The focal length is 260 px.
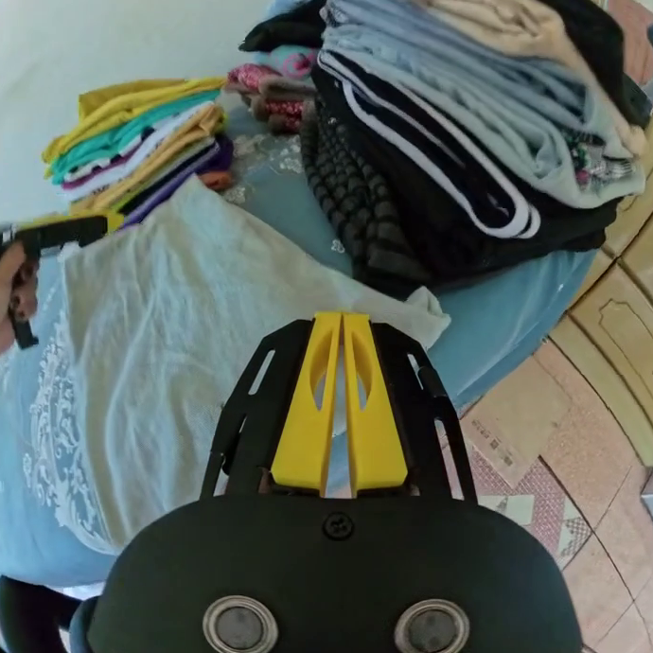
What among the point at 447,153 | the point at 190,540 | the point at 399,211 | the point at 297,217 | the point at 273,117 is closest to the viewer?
the point at 190,540

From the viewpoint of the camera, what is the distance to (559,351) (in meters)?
0.843

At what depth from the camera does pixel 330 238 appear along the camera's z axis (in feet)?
1.113

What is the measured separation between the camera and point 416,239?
237mm

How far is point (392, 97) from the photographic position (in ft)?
0.655

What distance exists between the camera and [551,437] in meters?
0.696

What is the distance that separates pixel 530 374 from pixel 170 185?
1.259 m

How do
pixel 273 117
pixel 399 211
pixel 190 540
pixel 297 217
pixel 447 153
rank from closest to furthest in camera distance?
pixel 190 540 → pixel 447 153 → pixel 399 211 → pixel 297 217 → pixel 273 117

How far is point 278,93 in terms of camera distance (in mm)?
471

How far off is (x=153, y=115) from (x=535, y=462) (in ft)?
4.622

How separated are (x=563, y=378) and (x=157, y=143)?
1445mm

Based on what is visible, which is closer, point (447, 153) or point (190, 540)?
point (190, 540)

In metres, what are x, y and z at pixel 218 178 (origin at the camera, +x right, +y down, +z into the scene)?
(-0.210, -0.280, 0.437)

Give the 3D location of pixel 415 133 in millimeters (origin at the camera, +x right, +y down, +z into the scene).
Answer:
(79, -174, 194)

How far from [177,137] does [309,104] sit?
307mm

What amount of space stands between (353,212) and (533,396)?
97.4cm

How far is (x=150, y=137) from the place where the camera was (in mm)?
359

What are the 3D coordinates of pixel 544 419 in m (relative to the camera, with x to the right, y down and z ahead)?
(0.799, 0.349, 0.735)

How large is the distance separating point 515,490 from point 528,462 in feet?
0.366

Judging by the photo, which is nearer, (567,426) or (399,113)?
(399,113)

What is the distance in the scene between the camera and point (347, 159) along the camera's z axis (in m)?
0.325

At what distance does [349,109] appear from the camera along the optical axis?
0.268 meters
